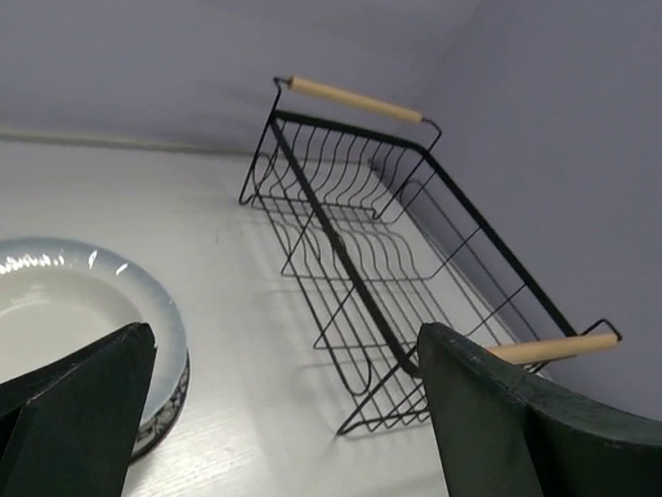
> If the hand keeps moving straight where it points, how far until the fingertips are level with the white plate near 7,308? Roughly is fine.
About 17 cm.
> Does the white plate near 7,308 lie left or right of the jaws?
The white plate near 7,308? left.
